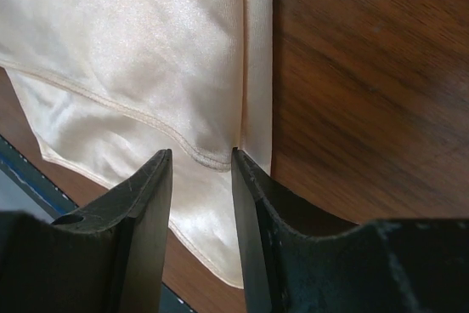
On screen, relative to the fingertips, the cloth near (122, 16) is higher.
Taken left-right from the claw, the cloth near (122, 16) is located 3.6 cm to the left.
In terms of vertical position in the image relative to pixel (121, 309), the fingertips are further up.
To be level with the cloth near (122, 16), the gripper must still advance 5.3 cm.
